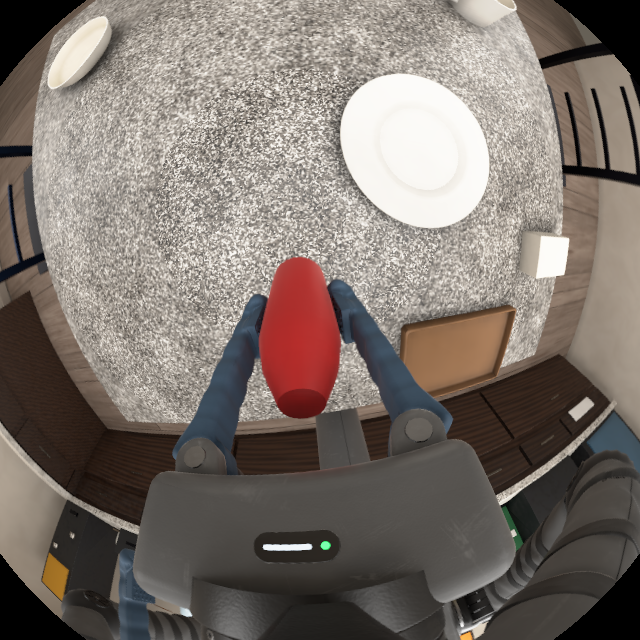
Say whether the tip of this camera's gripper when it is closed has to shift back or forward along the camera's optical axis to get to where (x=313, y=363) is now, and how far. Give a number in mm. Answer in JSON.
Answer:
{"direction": "back", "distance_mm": 82}

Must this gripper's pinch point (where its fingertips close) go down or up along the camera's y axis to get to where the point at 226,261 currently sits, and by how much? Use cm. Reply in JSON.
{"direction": "up", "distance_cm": 7.2}

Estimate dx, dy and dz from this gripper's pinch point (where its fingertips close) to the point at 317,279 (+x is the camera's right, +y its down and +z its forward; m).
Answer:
(0.013, -0.018, -0.017)

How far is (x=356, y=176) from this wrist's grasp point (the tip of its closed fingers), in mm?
195

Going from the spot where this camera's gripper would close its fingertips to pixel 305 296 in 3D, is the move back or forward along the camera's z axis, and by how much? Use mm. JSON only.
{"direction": "back", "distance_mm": 48}

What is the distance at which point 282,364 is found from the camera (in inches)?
3.72

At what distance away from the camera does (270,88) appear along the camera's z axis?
203 mm

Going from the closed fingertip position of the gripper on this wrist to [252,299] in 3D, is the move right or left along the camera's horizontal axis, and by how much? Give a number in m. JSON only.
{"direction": "left", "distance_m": 0.032}

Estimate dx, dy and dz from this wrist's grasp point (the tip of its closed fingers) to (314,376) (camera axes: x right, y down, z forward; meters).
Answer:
(0.012, 0.032, -0.085)

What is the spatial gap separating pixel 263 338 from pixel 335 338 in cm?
3.5

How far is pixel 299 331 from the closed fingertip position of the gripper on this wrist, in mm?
74

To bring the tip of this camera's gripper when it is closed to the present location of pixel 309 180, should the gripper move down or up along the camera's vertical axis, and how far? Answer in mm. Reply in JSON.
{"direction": "up", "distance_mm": 169}

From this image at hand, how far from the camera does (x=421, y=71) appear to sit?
0.190 meters

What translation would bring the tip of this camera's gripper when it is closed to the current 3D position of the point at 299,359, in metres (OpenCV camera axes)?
(0.006, 0.025, -0.082)

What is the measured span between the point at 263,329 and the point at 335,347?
0.037 meters

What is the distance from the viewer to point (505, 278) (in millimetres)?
354

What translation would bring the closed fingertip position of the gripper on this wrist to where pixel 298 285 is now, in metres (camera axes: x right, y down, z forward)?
(0.002, -0.011, -0.036)

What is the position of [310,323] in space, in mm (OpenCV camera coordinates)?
(-4, 2, 109)

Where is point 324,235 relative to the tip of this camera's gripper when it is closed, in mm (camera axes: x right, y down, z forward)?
(21, -103, 129)

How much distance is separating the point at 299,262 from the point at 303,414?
118 millimetres
